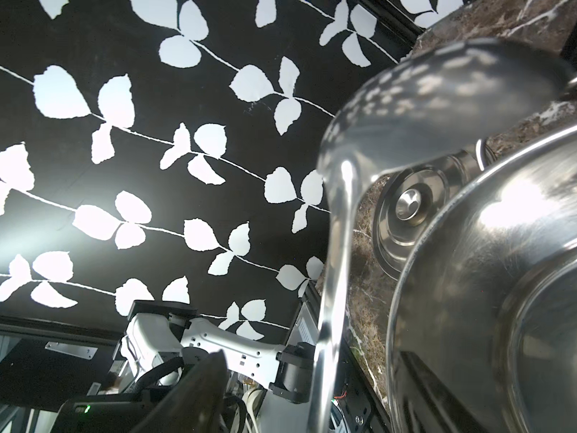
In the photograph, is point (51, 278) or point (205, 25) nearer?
point (205, 25)

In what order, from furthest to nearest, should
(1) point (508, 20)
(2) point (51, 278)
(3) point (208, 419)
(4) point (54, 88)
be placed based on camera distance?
(2) point (51, 278)
(4) point (54, 88)
(1) point (508, 20)
(3) point (208, 419)

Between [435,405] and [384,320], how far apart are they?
0.42 metres

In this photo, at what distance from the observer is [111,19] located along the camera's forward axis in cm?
53.5

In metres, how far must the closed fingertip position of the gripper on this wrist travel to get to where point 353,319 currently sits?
0.47

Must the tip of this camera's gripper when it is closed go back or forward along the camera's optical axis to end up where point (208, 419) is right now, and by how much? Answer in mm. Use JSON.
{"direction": "back", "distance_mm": 21}

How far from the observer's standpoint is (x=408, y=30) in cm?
61.9

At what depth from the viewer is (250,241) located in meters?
0.70

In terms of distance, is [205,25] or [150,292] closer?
[205,25]

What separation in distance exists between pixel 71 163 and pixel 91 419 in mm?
571

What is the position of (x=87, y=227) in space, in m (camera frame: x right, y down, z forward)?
(-0.476, 0.026, 0.615)

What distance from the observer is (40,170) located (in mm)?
573

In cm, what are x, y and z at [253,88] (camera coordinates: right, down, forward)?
(-8.2, -29.0, 60.6)

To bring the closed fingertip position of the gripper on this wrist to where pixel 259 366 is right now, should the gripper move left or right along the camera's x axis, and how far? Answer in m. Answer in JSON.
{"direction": "left", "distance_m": 0.057}

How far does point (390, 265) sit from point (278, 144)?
39.7 cm

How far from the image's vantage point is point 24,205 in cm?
58.1

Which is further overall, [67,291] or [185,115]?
[67,291]

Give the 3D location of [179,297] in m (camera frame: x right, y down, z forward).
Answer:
(-0.301, 0.212, 0.696)

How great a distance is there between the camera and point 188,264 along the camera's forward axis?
68.1 cm

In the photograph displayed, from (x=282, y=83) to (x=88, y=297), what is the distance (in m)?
0.70

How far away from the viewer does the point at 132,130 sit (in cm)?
58.7

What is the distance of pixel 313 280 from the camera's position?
75.2 centimetres

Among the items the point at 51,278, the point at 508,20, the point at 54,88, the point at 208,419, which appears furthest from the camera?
the point at 51,278

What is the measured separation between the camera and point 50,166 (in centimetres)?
57.5

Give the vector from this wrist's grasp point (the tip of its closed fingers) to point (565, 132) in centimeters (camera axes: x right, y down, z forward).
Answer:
(15.5, -9.9, 3.7)

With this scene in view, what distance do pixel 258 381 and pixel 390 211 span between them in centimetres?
39.5

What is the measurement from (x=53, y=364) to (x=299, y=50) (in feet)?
3.21
